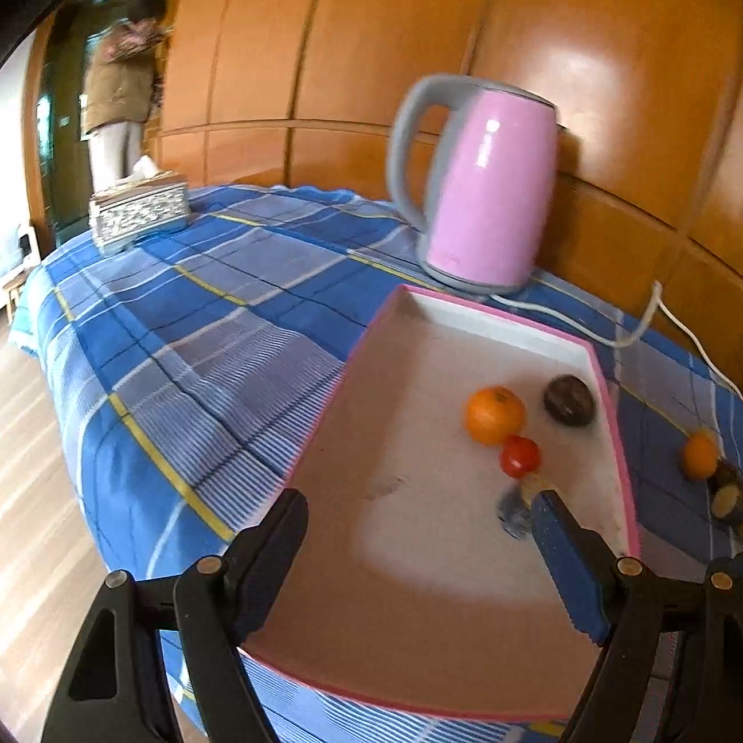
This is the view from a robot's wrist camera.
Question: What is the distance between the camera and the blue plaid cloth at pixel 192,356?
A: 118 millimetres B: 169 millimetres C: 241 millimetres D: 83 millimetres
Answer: C

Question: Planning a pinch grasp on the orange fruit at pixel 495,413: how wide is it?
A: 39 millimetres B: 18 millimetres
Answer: A

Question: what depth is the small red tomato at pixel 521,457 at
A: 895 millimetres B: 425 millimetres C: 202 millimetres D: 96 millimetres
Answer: C

